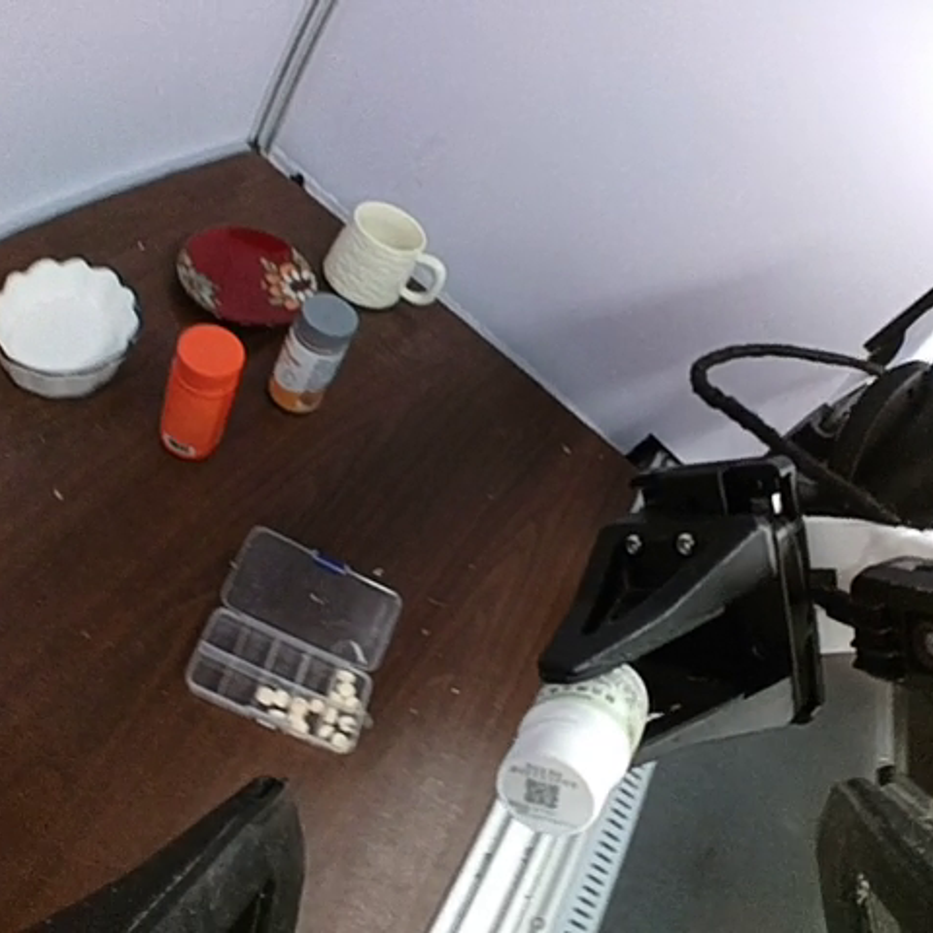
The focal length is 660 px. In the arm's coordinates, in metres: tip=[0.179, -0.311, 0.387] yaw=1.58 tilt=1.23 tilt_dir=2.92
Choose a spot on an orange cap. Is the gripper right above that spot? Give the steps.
Orange cap: at (208, 348)
Where the gripper would land: (242, 898)
Offset right in the image ≈ -0.140 m
Offset up in the image ≈ 0.333 m
Image right, in the arm's axes = (cos(yaw), sin(yaw)) = (cos(1.58), sin(1.58)) = (-0.009, 1.000)
Image up, in the arm's axes = (-sin(yaw), cos(yaw)) = (-1.000, -0.009)
Move = offset right × image right + offset up × image up = -0.140 × (-0.009, 1.000) + 0.333 × (-1.000, -0.009) = (-0.332, -0.143) m
Goal = tip + move = (0.179, -0.311) + (-0.332, -0.143) = (-0.153, -0.454) m
Length of the move = √((-0.332)² + (-0.143)²) = 0.361 m
Lined up (within 0.02 m)? 0.361 ≥ 0.02, so no
